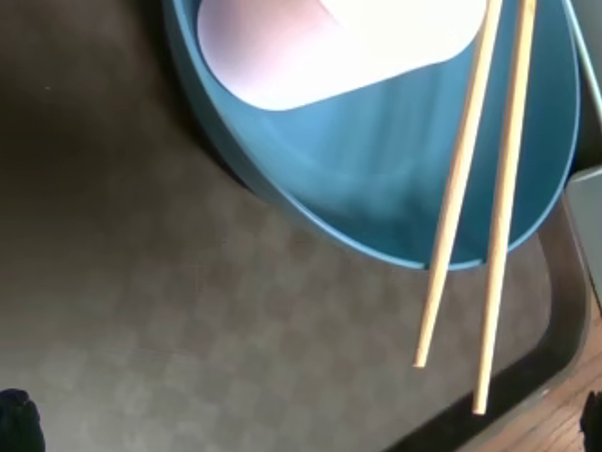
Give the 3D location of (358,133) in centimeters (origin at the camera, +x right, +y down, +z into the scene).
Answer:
(2.5, -4.1, 25.7)

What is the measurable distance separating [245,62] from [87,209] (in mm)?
71

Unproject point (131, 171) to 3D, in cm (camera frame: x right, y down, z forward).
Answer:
(-5.9, -1.9, 20.5)

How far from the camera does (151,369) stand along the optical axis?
0.199 metres

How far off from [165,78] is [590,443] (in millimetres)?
179

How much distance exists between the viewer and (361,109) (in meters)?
0.261

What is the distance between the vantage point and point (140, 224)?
203 mm

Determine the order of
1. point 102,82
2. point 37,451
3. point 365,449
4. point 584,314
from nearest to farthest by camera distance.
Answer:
point 37,451 < point 102,82 < point 365,449 < point 584,314

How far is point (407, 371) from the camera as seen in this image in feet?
0.840

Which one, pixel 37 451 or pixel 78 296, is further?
pixel 78 296

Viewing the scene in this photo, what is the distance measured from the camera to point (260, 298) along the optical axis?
0.224m

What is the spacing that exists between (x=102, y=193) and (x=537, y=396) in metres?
0.222

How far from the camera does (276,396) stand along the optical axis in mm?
222

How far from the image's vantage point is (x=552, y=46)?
275mm

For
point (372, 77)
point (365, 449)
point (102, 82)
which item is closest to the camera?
point (372, 77)

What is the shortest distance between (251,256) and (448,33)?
4.20 inches

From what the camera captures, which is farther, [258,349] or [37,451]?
[258,349]

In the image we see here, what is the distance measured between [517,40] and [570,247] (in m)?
0.126

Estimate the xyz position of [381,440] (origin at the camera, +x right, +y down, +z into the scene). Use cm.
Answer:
(3.3, 8.8, 24.4)

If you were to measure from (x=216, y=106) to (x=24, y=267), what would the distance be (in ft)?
0.257

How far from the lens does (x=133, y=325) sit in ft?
0.649

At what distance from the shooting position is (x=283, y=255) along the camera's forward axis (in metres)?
0.232
